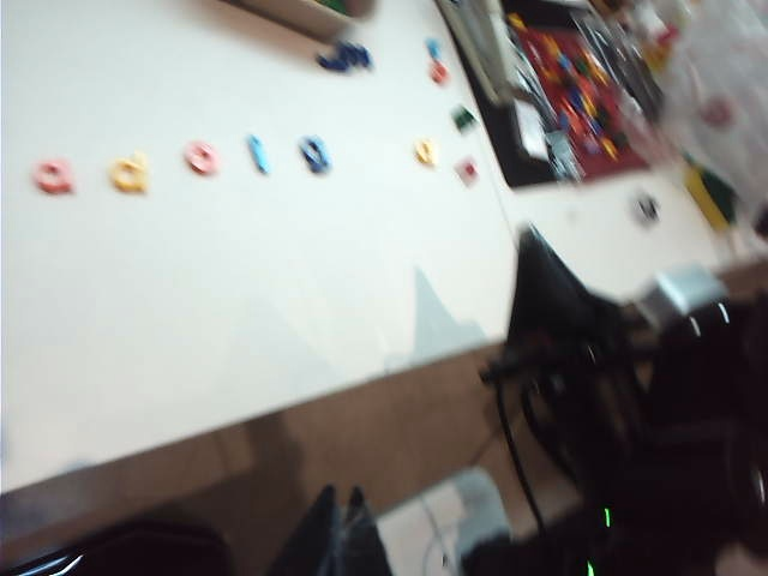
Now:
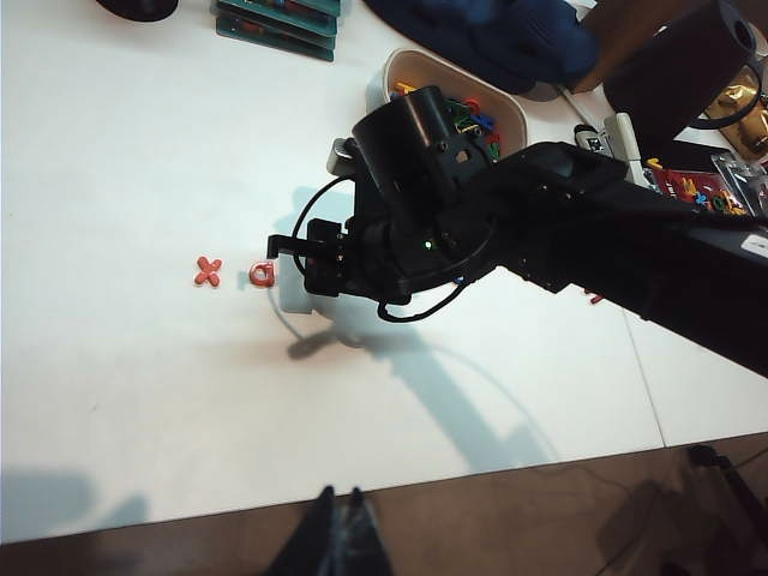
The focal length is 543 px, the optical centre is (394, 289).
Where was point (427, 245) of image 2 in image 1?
moved
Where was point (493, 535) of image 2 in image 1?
[390, 426]
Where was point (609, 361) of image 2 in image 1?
[485, 241]
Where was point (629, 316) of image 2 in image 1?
[501, 191]
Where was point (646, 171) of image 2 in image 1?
[508, 29]
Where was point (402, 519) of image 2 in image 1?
[298, 428]
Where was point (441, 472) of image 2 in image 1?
[317, 386]
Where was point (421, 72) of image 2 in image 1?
out of view
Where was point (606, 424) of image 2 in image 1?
[487, 305]
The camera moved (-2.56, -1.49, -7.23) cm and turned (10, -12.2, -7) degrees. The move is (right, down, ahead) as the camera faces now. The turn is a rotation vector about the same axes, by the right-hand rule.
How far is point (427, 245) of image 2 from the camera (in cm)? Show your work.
Match in image 1: it moved, so can't triangulate
Estimated depth ≈ 32.4 cm
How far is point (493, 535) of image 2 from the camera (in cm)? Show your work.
Match in image 1: (390, 426)
Lens distortion: small
With the camera's turn undone = (390, 426) rotated by (-10, 12.2, 7) degrees = (486, 542)
Disparity in x = 486 − 493 = -7 px, too small to triangulate
Estimated depth ≈ 128.5 cm
